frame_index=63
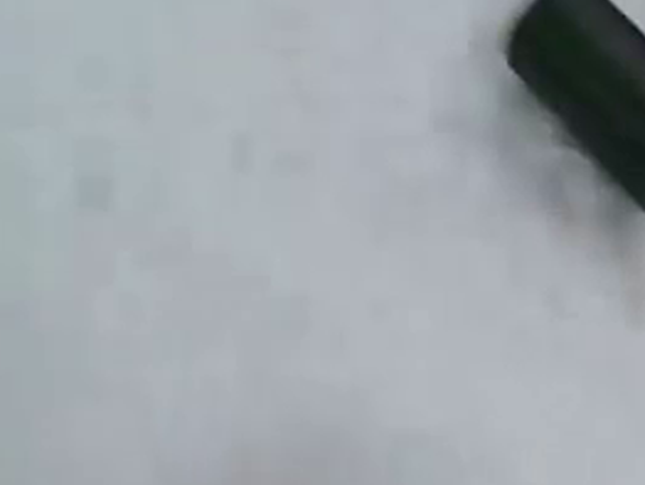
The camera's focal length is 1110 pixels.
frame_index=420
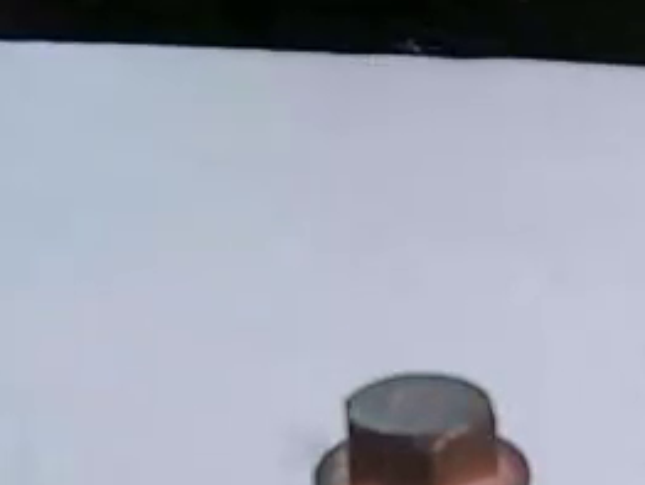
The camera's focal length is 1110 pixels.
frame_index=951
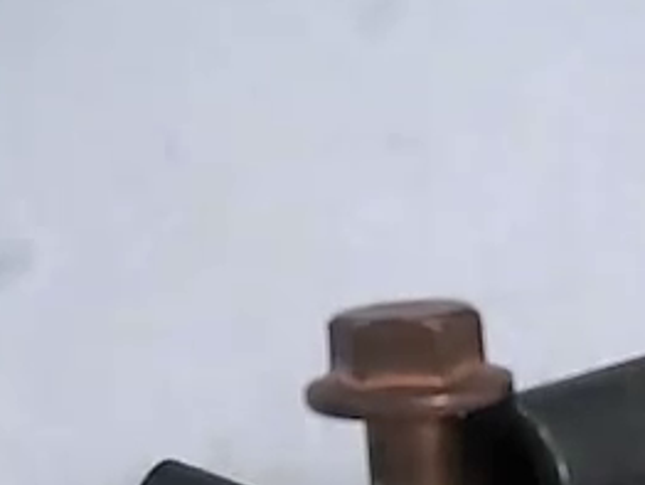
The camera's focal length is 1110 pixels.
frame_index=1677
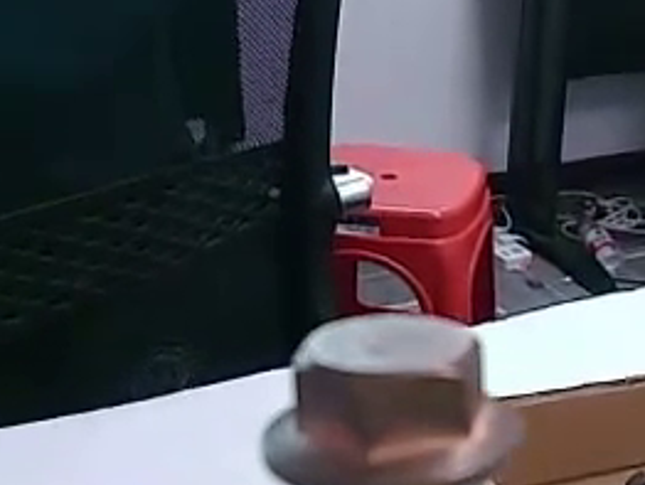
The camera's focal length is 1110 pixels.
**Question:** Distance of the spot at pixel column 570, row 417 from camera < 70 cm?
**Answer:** Yes.

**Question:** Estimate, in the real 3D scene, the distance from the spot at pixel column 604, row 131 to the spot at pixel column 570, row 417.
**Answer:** 217.3 cm.

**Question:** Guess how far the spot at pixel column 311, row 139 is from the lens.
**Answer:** 86.6 cm.

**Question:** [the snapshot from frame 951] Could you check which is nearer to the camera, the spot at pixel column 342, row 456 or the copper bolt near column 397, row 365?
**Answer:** The copper bolt near column 397, row 365.

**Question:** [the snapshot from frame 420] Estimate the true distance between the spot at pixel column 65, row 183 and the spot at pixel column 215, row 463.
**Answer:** 12.9 cm.

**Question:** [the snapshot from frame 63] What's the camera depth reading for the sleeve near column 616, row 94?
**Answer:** 16.3 cm.

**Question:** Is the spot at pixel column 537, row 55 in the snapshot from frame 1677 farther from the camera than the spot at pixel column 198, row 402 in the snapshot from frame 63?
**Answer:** Yes.

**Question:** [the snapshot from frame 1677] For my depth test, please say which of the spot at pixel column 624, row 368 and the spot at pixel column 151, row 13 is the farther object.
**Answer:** The spot at pixel column 151, row 13.

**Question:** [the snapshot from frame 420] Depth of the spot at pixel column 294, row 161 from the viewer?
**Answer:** 40.3 cm.

